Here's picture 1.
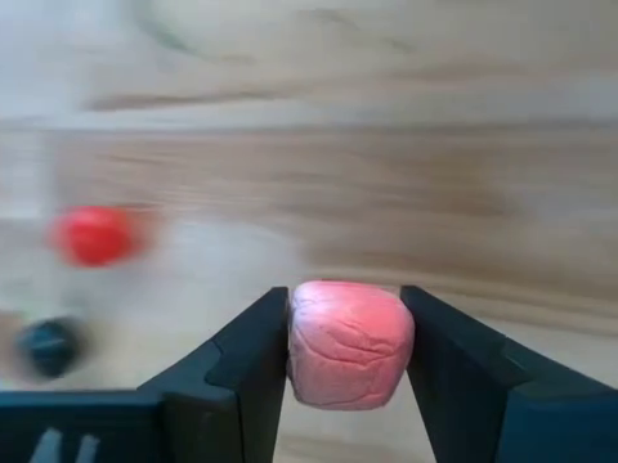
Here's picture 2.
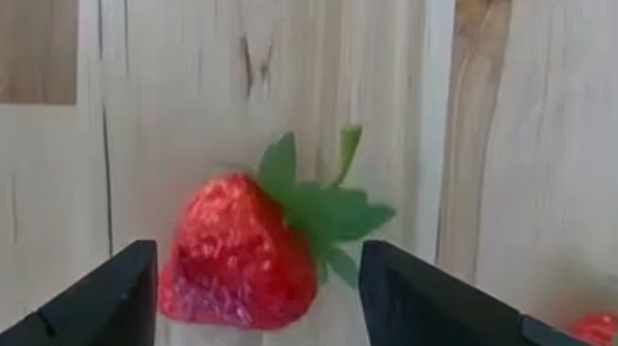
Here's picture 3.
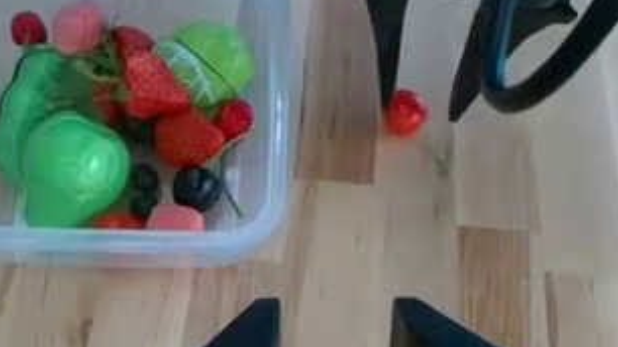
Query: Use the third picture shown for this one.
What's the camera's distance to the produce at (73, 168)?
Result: 0.303 m.
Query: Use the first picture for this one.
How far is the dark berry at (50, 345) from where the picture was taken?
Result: 0.165 m.
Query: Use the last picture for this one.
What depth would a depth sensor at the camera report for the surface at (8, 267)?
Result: 0.322 m.
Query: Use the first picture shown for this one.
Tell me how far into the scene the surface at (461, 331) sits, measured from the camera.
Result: 0.078 m.
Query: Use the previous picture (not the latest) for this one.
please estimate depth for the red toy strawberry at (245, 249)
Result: 0.112 m.
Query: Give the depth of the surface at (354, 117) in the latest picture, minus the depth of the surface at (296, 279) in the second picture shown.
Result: 0.266 m.
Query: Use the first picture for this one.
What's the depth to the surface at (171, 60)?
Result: 0.156 m.
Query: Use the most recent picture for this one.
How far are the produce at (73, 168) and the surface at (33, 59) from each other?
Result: 0.072 m.
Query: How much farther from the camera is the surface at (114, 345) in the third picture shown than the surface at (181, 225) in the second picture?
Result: 0.189 m.
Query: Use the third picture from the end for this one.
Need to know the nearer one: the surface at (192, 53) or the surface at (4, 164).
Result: The surface at (192, 53).
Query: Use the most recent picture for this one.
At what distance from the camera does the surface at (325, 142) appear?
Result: 0.373 m.
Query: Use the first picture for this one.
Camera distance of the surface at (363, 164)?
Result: 0.138 m.
